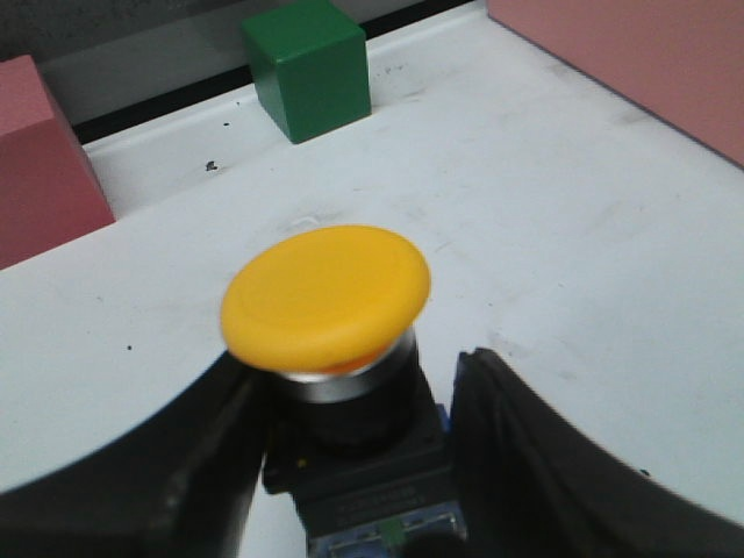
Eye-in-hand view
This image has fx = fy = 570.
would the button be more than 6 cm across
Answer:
no
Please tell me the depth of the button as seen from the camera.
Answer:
~10.1 cm
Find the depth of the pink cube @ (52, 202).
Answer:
~24.9 cm
